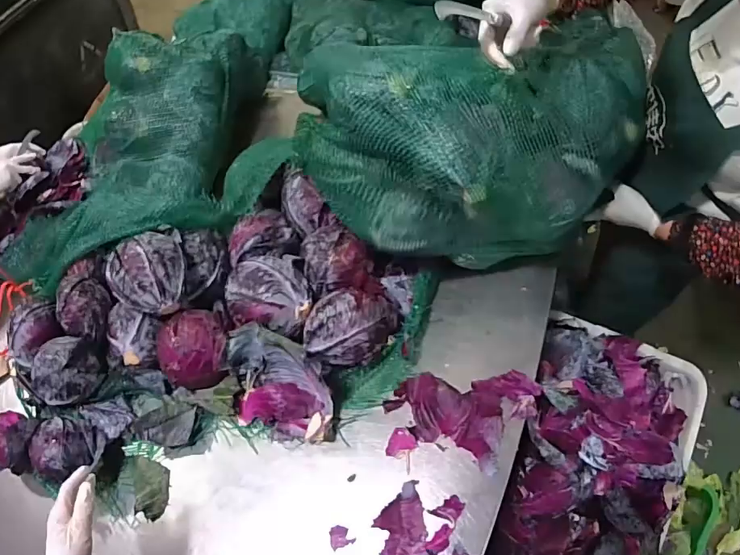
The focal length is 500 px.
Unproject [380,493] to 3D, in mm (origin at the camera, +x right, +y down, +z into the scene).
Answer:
(16, 279, 599)

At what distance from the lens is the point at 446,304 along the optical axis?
76.6 cm

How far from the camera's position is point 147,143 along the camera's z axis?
0.898 metres

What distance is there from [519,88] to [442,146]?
0.405 ft

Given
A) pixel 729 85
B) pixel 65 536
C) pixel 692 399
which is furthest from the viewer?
pixel 692 399

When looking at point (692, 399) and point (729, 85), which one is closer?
point (729, 85)

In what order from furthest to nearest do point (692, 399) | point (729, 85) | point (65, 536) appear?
point (692, 399), point (729, 85), point (65, 536)

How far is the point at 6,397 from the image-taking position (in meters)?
0.722

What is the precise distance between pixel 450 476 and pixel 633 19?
5.025ft

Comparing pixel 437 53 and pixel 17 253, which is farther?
pixel 17 253

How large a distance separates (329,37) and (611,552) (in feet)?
4.011

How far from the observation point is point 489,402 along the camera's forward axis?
643 mm

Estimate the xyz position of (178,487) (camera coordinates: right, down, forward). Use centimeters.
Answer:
(-26.6, 30.5, 62.5)

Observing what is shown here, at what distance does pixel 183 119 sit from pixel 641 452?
3.280ft

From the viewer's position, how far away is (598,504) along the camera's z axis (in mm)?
688

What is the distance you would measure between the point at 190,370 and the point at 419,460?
1.088 feet

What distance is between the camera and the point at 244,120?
1054mm

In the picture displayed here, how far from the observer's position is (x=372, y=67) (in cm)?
58.9

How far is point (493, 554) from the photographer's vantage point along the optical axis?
2.016 feet

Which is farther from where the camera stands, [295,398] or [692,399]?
[692,399]

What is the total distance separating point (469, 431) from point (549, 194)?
32.9 centimetres

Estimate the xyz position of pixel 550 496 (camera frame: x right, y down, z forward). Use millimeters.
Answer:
(270, 332, 659)

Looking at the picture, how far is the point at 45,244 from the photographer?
32.38 inches
